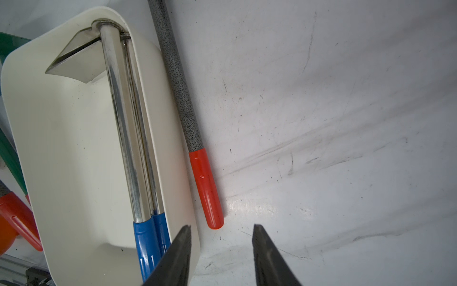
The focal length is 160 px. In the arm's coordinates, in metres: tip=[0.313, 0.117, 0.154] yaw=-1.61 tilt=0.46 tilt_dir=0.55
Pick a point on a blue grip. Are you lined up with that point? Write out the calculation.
Blue grip: at (148, 250)
Spot straight below the gripper: (249, 172)
Gap right in the image ≈ -0.124 m
Gap up in the image ≈ -0.091 m
Image right, in the arm's axes = (cos(yaw), sin(yaw)) = (cos(-1.61), sin(-1.61)) = (-0.039, -0.999)
Image up, in the arm's axes = (-sin(yaw), cos(yaw)) = (0.999, -0.039)
Move = gap right * image right + gap up * image up = -0.124 * (-0.039, -0.999) + (-0.091) * (0.999, -0.039) = (-0.086, 0.127) m
Target = tip + move = (0.313, 0.117) + (-0.086, 0.127) = (0.227, 0.244) m
Length of the move = sqrt((-0.086)^2 + 0.127^2) = 0.153 m
Lined up (within 0.02 m)? 0.153 >= 0.02, so no
